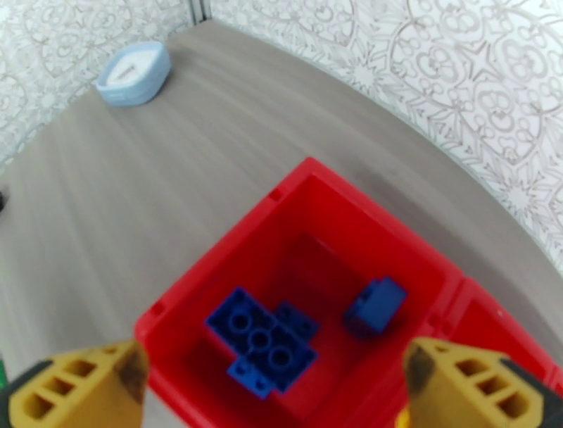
Suppose a calibration error shifted a marker from the blue lego @ (378, 302) to the blue brick @ (292, 317). In which direction is the shift, right or left? Answer: left
Suppose a half-photo thumbnail must include the blue lego @ (378, 302). Which half, left or right, should it show? Answer: right
